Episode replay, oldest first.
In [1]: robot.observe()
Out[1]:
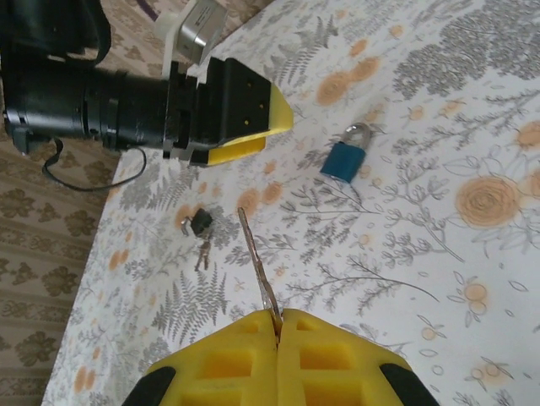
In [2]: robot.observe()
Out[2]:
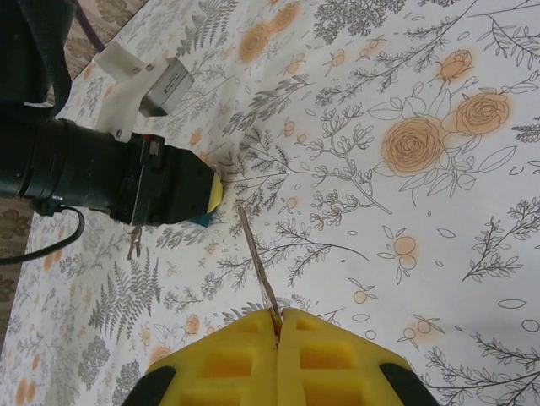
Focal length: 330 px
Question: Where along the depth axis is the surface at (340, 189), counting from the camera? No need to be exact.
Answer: The distance between the camera and the surface at (340, 189) comes out to 0.24 m.

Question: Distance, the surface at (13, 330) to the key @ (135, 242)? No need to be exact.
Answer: The segment joining the surface at (13, 330) and the key @ (135, 242) has a length of 0.41 m.

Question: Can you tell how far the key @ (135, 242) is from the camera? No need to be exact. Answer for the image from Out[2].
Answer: The key @ (135, 242) lies at roughly 0.40 m from the camera.

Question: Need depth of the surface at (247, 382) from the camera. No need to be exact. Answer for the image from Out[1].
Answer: Relative to the camera, the surface at (247, 382) sits at a depth of 0.06 m.

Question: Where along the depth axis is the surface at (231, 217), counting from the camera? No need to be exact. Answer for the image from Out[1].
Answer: Judging by eye, the surface at (231, 217) is 0.43 m from the camera.

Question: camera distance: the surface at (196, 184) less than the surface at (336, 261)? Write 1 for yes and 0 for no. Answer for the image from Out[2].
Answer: 0

